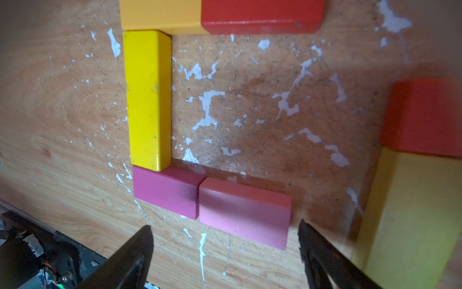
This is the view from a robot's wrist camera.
What width must the gripper clear to close on the long yellow block seen at (x=146, y=45)? A rough figure will do.
Answer: 3 cm.
Before I go further, how long is the pink block seen at (x=249, y=212)? A rough figure will do.
Answer: 6 cm.
What's the depth to the pink block seen at (x=249, y=212)? A rough figure will do.
Answer: 10 cm.
